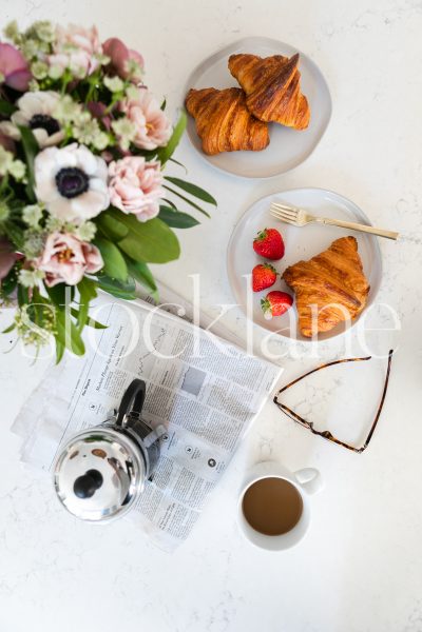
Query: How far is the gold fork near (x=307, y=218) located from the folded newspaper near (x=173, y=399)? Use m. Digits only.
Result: 0.304
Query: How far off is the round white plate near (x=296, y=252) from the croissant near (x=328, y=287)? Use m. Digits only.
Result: 0.083
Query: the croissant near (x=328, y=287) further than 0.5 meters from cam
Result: Yes.
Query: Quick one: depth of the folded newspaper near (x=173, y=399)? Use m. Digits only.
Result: 1.162
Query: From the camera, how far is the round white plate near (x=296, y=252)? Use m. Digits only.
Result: 1.136
